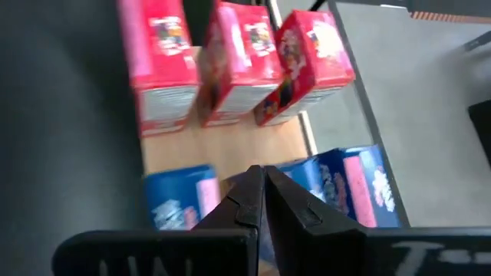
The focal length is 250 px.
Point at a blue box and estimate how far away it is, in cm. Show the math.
Position in the image: (182, 188)
Opposite edges: (148, 204), (219, 193)
Apparent size = √((219 − 148)² + (204 − 193)²) = 72 px
True size ≈ 4.1 cm
Distance from the camera = focal length × true size ÷ apparent size = 250 × 4.1 ÷ 72 = 14.2 cm
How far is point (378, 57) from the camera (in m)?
1.761
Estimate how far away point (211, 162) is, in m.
0.282
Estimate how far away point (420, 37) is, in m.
1.990
